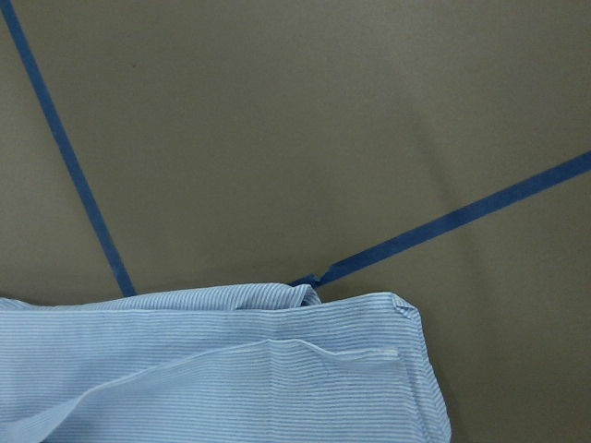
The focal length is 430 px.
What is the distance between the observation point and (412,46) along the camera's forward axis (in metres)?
0.261

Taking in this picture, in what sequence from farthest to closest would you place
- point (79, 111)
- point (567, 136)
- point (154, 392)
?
1. point (79, 111)
2. point (154, 392)
3. point (567, 136)

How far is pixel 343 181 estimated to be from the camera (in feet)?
0.888

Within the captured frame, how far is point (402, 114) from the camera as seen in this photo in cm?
26.3

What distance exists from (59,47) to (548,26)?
32.4 centimetres

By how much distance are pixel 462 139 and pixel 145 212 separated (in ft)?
0.700

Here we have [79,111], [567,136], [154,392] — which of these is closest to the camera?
[567,136]

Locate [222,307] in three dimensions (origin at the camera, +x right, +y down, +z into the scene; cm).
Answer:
(-4.8, 5.7, 27.6)

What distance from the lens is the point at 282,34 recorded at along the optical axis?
0.277 metres

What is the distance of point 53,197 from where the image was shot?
12.25 inches

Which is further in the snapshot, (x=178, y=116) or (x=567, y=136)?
(x=178, y=116)

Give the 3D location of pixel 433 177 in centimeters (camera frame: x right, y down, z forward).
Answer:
(8.3, -2.6, 26.0)

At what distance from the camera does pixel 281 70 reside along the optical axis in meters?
0.277

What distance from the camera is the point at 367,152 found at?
26.8cm

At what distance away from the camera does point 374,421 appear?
25.6 cm

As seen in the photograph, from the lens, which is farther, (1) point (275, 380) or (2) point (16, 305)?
(2) point (16, 305)

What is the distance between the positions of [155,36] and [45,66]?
89mm

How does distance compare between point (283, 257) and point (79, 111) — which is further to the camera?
point (79, 111)

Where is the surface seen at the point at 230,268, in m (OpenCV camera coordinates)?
(-0.045, 0.032, 0.287)

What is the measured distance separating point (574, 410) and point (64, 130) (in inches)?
14.90

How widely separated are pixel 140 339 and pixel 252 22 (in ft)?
0.732

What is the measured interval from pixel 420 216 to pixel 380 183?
32mm

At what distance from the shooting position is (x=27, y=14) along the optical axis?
0.312 meters
